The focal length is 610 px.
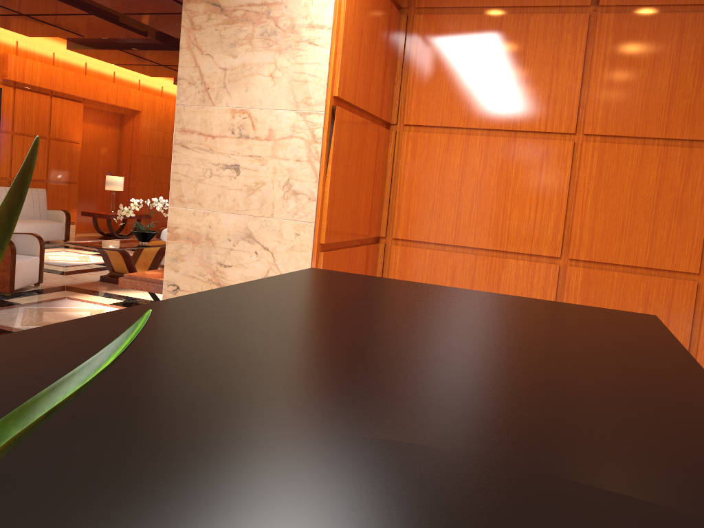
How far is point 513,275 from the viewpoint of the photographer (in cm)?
405

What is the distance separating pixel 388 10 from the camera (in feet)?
12.9

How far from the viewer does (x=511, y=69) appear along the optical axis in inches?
158

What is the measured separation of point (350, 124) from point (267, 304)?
2452mm

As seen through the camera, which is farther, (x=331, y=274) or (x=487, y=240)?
(x=487, y=240)

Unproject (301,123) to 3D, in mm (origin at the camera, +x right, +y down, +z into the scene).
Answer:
(-274, -630, 3300)

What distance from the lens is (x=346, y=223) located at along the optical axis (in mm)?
3634

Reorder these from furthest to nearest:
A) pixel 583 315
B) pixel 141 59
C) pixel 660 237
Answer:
pixel 141 59 > pixel 660 237 > pixel 583 315

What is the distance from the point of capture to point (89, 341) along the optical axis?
2.71 feet

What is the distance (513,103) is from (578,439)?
3645mm

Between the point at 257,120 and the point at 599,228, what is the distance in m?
2.23

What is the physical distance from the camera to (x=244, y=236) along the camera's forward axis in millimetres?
3445

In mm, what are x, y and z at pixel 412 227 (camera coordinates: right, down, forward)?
(421, -87, 4267)

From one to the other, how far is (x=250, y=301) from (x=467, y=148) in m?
3.15

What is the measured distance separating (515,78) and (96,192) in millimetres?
11266

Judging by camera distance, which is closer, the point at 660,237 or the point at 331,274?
the point at 331,274

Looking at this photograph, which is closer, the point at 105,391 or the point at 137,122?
the point at 105,391

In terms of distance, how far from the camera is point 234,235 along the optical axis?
3465mm

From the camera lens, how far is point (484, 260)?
4.11 m

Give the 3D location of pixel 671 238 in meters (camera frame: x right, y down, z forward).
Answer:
(1.96, -0.01, 3.73)

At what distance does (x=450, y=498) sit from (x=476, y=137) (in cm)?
380

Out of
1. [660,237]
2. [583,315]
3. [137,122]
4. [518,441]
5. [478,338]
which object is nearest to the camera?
[518,441]

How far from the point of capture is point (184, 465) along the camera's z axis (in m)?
0.50
